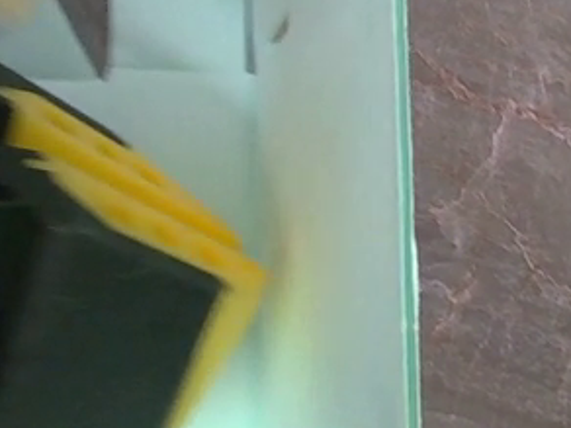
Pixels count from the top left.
How far is the surface at <159, 348> from me, looking through this camera? No need to be exact.
It's about 144 millimeters away.
How far would I have to move to get from the surface at <435, 14> to the surface at <159, 348> in a straight line? No need to be exact.
Roughly 140 millimeters.
Looking at this photo, would you say the surface at <176, 215> is nearer to the camera than the surface at <163, 47>?
Yep.
